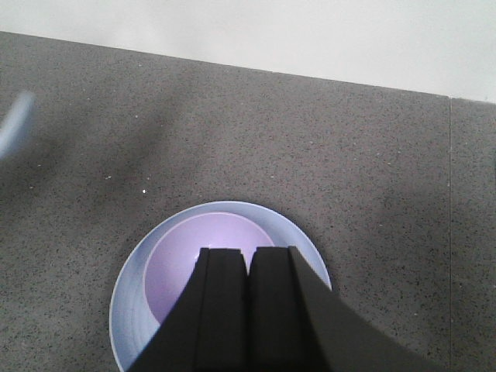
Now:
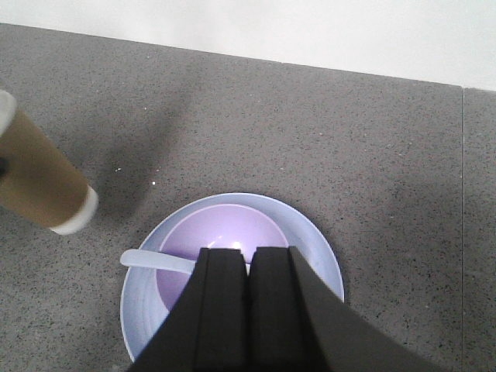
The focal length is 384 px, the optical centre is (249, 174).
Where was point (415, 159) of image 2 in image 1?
[404, 167]
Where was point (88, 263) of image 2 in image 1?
[77, 272]
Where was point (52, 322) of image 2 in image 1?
[39, 332]
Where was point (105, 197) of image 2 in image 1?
[95, 205]
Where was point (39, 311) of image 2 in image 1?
[26, 321]
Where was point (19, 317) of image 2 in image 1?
[6, 327]
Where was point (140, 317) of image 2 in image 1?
[129, 326]
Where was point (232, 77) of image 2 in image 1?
[223, 85]
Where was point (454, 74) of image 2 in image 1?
[441, 84]
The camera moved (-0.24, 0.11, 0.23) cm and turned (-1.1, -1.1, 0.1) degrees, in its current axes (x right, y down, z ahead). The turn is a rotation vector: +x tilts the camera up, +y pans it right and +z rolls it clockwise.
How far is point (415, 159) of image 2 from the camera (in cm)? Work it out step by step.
Same point in image 1: (404, 167)
Lens distortion: small
Without the rotation = (404, 167) rotated by (1.1, 1.1, -0.1) degrees = (413, 159)
Shift in x = 413 − 415 = -2 px, too small to triangulate
Depth ≈ 50.0 cm
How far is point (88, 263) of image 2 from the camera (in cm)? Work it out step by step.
Same point in image 1: (77, 272)
Lens distortion: small
Without the rotation = (77, 272) rotated by (1.1, 1.1, -0.1) degrees = (87, 264)
Shift in x = 87 − 88 = -1 px, too small to triangulate
Depth ≈ 44.1 cm
